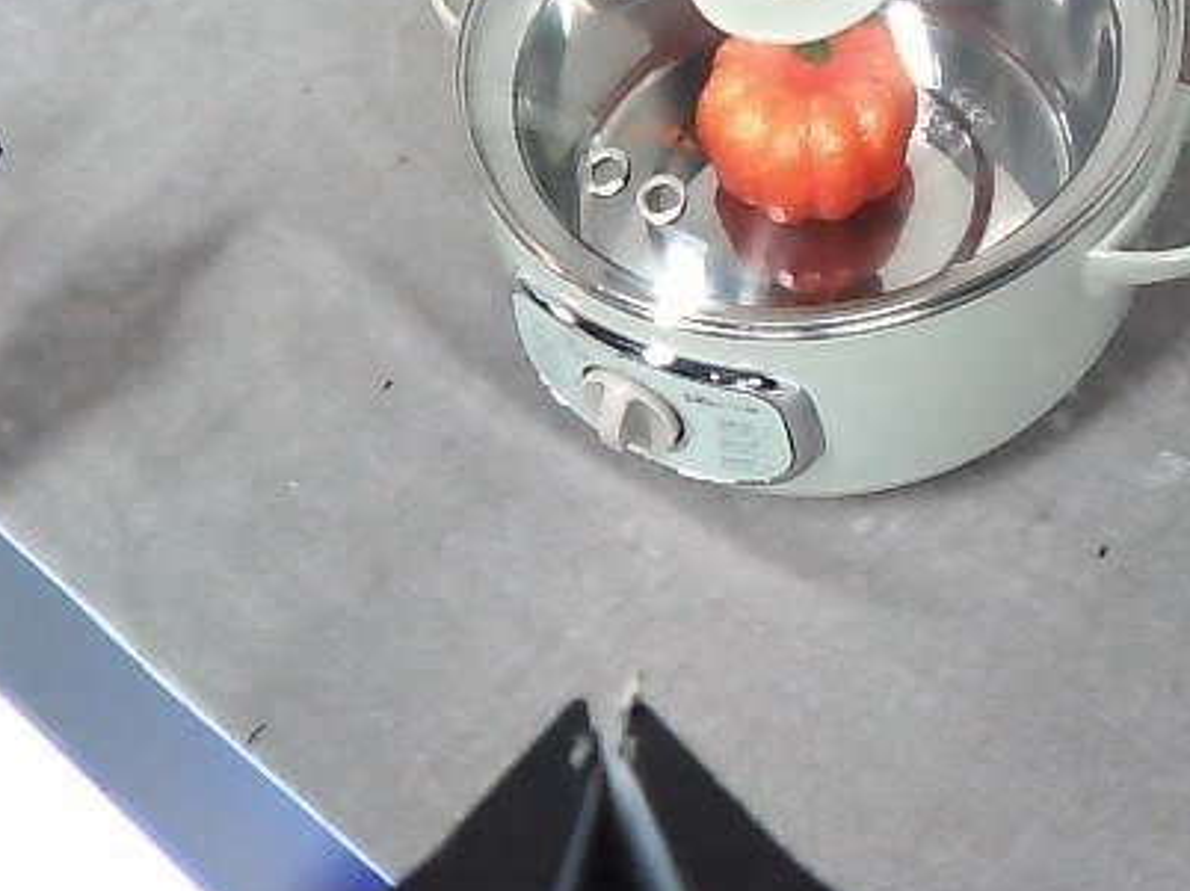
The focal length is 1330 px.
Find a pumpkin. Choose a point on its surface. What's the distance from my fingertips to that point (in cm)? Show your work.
Where the fingertips would meet: at (605, 732), depth ≈ 13.4 cm
Pumpkin: at (803, 125), depth ≈ 47.0 cm
Forward = object depth − fingertip depth = 47.0 − 13.4 = 33.6 cm
Right of the fingertips ≈ 6.9 cm
Down from the fingertips ≈ -14.9 cm
Straight-line distance = √(forward² + right² + down²) = √(33.6² + 6.9² + (-14.9)²) = 37.4 cm
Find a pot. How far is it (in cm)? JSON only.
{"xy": [862, 353], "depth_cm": 40.7}
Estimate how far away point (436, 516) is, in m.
0.55
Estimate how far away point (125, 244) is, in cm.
64.2
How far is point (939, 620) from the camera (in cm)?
49.4
